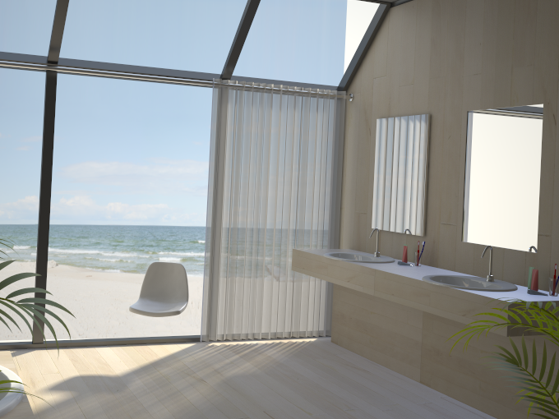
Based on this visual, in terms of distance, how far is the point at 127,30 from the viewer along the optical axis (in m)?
15.4

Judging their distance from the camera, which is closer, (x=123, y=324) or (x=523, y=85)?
(x=523, y=85)

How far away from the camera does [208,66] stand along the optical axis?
15.9 metres

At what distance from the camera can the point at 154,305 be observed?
17.2 feet

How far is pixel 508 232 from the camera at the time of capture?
455 centimetres

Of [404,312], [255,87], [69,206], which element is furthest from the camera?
[69,206]

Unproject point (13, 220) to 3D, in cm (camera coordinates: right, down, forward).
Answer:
(-555, 24, 1488)

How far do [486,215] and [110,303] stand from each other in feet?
40.0

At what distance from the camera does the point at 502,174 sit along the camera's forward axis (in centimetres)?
460

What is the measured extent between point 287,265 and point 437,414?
1956 millimetres

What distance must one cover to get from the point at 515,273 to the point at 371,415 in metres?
1.20

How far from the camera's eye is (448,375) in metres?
4.82

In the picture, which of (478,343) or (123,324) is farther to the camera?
(123,324)

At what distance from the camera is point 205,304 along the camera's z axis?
227 inches

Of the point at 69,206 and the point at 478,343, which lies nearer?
the point at 478,343

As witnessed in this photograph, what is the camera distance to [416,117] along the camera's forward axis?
535cm

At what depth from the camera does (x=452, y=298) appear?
4.18m

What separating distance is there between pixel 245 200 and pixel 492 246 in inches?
81.9

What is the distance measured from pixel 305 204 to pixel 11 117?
10593 millimetres

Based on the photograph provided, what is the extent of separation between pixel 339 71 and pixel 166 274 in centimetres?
1165

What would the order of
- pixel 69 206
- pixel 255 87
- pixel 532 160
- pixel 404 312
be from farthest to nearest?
1. pixel 69 206
2. pixel 255 87
3. pixel 404 312
4. pixel 532 160

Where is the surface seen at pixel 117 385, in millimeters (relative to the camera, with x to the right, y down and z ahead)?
(-1009, 1098, 4547)

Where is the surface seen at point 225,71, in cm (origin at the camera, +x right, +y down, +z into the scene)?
(-43, -110, 575)
